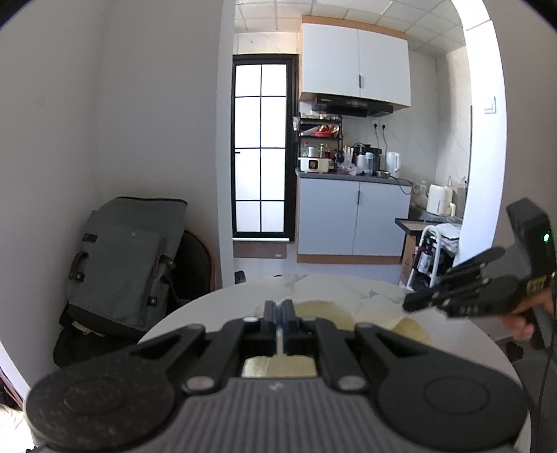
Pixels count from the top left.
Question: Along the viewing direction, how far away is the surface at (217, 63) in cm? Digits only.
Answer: 66.3

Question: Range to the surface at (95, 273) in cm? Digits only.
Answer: 59.4

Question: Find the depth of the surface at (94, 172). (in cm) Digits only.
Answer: 75.1

